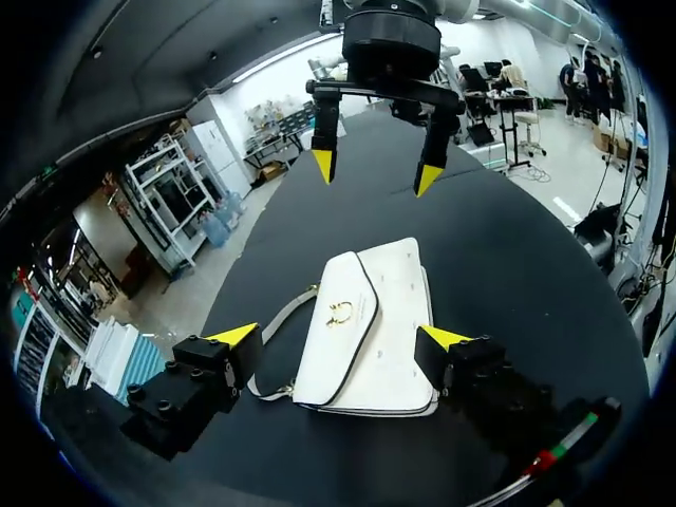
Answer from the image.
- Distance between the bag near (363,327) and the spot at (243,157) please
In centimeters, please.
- about 570.4 cm
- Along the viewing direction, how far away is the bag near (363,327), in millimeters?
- about 207 mm
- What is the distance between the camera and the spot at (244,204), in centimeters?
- about 422.3 cm
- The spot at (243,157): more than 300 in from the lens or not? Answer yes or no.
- no
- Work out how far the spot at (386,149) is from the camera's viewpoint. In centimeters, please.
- about 80.3 cm
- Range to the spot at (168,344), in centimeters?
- about 169.6 cm
